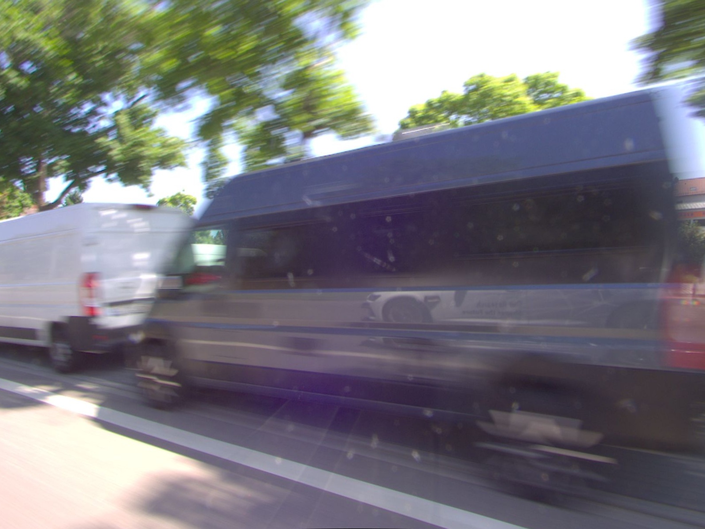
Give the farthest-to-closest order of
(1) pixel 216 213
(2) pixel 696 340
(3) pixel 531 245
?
(1) pixel 216 213
(3) pixel 531 245
(2) pixel 696 340

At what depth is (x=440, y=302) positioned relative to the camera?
10.1 feet

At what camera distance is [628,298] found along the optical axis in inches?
98.8

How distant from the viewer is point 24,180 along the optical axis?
13.0 m

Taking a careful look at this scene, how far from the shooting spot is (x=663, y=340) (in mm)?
2429

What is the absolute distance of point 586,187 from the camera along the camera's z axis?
8.53 feet

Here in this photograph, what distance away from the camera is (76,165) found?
12.7 m

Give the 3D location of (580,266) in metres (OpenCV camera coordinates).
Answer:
(1.38, 0.01, 2.62)

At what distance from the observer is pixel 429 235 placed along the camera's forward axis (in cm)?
313

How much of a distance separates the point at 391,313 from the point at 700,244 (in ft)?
6.20

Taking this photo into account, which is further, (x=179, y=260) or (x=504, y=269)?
(x=179, y=260)

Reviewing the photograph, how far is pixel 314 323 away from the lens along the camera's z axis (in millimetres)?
3647

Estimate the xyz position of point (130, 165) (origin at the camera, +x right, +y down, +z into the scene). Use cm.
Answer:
(-640, -276, 1256)

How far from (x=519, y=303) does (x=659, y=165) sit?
3.51ft

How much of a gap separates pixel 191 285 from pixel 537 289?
11.0ft

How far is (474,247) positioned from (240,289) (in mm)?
2234

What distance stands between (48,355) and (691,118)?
9389mm

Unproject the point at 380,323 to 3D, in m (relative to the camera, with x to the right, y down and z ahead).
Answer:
(0.22, 0.44, 3.35)

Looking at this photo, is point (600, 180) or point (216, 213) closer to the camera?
point (600, 180)

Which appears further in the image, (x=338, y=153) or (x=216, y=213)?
(x=216, y=213)

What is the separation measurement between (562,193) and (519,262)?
49 cm

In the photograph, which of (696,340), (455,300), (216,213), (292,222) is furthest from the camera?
(216,213)

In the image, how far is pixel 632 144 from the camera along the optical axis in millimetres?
2515
